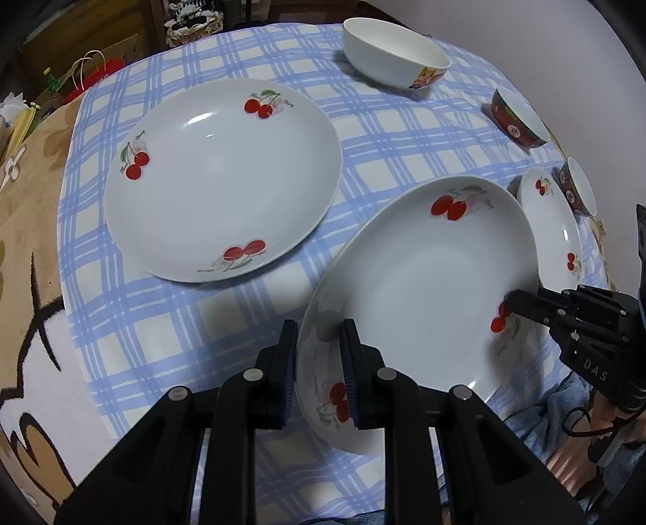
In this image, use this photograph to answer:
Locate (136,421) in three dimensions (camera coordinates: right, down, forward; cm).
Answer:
(-13.1, 11.2, 11.2)

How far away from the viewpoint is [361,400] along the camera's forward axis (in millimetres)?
69

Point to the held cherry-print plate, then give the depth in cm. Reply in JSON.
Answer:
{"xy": [420, 283], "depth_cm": 14.0}

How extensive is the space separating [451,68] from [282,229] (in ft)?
1.377

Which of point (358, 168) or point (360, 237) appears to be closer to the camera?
point (360, 237)

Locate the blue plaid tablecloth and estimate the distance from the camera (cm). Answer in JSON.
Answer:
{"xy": [388, 133], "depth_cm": 20.7}

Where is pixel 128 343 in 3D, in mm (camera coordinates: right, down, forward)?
(-133, 55, 128)

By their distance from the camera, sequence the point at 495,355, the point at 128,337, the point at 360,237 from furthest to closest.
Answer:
the point at 495,355
the point at 128,337
the point at 360,237

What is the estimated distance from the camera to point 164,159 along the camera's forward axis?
168 mm

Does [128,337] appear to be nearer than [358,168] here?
Yes

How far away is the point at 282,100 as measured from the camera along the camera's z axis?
18.4 centimetres

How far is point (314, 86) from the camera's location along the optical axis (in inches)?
8.28

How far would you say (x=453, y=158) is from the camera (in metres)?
0.218

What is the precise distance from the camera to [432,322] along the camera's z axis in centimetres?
14.6

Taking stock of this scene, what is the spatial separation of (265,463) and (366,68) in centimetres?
36.6

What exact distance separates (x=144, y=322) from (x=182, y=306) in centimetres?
3.2

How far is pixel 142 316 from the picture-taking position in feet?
0.444

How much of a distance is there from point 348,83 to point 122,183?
24.2cm

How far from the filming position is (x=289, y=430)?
0.138 m
